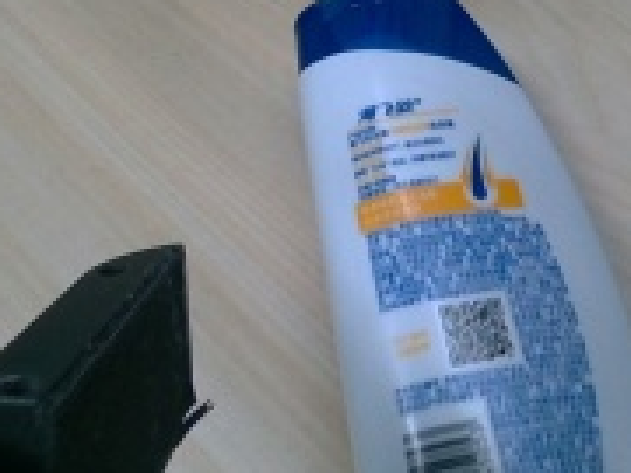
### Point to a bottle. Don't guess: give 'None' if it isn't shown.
(471,306)

